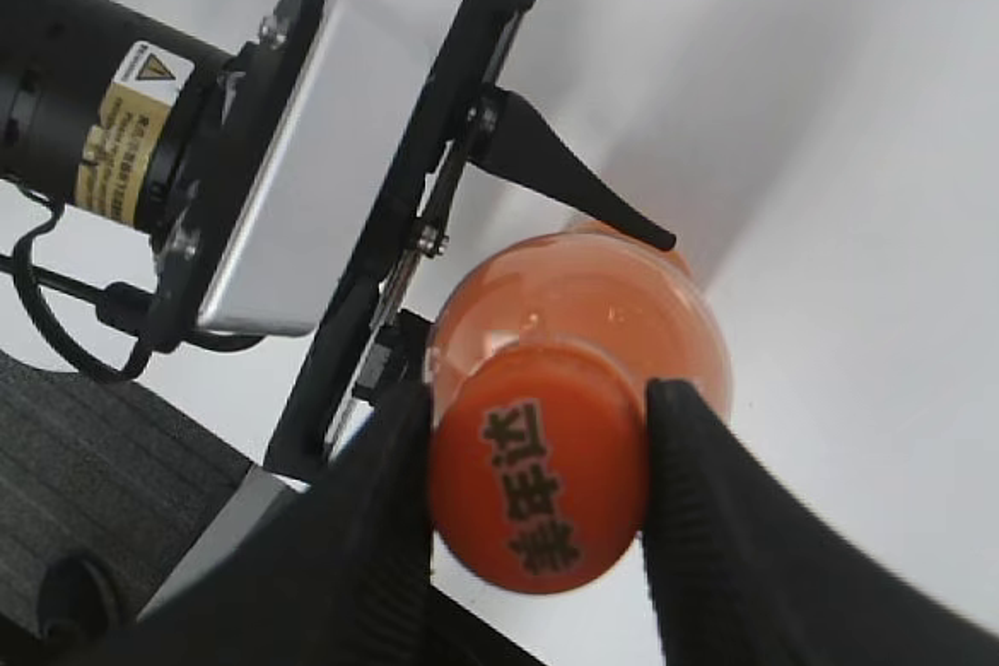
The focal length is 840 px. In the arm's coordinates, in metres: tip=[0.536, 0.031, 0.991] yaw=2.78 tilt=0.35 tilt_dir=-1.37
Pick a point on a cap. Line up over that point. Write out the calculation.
Cap: pixel (538, 490)
Where the gripper would land: (542, 446)
Offset right in the image ≈ 0.003 m
Offset up in the image ≈ 0.000 m
Image right, in the arm's axes = (cos(yaw), sin(yaw)) = (cos(2.78), sin(2.78)) = (-0.935, 0.354)
Image up, in the arm's axes = (-sin(yaw), cos(yaw)) = (-0.354, -0.935)
Move = offset right × image right + offset up × image up = 0.003 × (-0.935, 0.354) + 0.000 × (-0.354, -0.935) = (-0.003, 0.001) m
New position = tip + move = (0.536, 0.031) + (-0.003, 0.001) = (0.533, 0.032) m
Length of the move = √((-0.003)² + 0.001²) = 0.003 m
Lined up before moving (within 0.02 m)? 0.003 < 0.02, so yes
